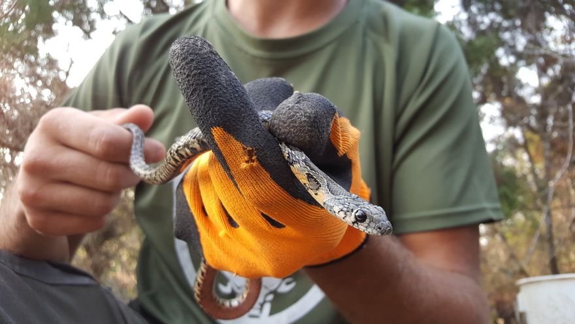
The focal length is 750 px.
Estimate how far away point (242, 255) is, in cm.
48.8
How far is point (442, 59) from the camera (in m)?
0.753
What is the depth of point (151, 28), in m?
0.815
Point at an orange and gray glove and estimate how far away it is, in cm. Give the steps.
Pixel: (258, 172)
Opposite edges: (201, 38), (301, 266)
Span in pixels = sqrt((301 - 201)^2 + (266 - 38)^2) = 249 px
True span ≈ 14.3 cm
Distance from the camera = focal length * true span / span in pixels = 750 * 14.3 / 249 = 43.1 cm
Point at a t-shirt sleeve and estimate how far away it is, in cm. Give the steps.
Pixel: (440, 144)
Opposite edges: (434, 30), (444, 226)
Span in pixels = sqrt((444 - 434)^2 + (226 - 30)^2) = 196 px
True span ≈ 18.6 cm
Distance from the camera = focal length * true span / span in pixels = 750 * 18.6 / 196 = 71.2 cm
